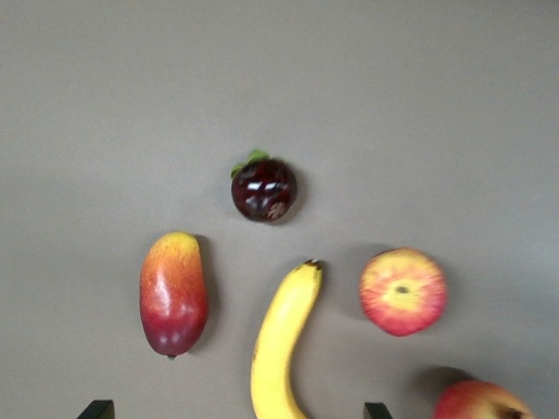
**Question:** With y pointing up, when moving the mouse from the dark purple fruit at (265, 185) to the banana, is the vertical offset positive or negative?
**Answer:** Negative.

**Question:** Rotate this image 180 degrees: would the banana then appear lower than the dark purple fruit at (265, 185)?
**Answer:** No.

